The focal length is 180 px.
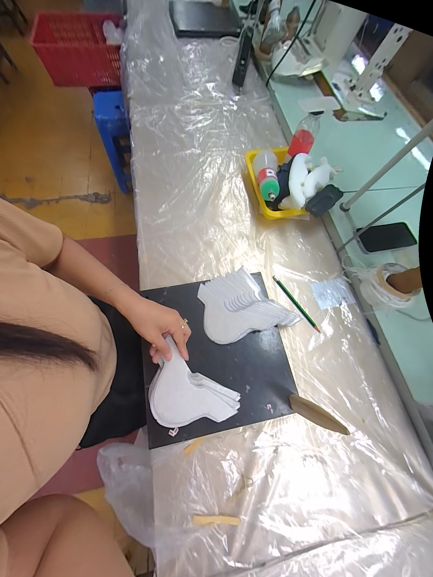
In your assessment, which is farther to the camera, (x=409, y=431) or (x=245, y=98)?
(x=245, y=98)

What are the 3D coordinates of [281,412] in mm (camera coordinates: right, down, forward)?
(126, 242, 358)

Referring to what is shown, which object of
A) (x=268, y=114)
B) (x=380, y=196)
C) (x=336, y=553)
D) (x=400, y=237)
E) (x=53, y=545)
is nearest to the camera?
(x=53, y=545)

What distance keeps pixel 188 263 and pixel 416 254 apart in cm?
58.9

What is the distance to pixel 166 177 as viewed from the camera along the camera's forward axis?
0.56 meters

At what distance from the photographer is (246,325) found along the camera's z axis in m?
0.38

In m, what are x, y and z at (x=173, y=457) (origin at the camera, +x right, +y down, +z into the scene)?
(-0.081, 0.318, 0.345)

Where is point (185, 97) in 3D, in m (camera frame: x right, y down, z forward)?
(-0.114, -0.706, 0.680)

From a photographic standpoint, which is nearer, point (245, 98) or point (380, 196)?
point (380, 196)

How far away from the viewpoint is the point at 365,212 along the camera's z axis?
543 millimetres

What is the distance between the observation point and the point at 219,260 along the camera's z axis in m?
0.48

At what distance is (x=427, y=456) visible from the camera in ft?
1.15

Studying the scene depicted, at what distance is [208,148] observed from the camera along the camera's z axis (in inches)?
23.88

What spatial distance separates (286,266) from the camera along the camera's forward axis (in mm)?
490

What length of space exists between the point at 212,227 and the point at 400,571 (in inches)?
29.08

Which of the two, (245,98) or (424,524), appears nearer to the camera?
(424,524)

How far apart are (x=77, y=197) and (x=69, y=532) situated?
172.2 cm

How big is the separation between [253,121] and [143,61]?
0.49 m

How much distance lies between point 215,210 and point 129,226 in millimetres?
998

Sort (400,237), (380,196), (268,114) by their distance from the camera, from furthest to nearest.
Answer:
(268,114)
(380,196)
(400,237)

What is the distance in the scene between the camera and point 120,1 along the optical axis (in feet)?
3.42

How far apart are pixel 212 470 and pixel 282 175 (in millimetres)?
704

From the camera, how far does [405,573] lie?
30.4cm
